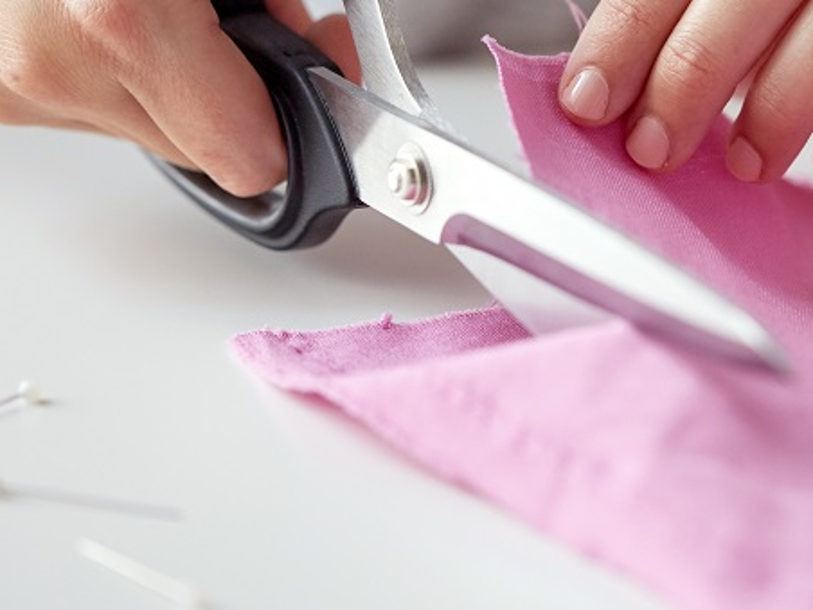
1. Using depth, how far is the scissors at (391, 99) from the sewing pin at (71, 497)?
Estimated: 102 mm.
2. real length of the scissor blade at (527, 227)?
About 102 mm, I think.
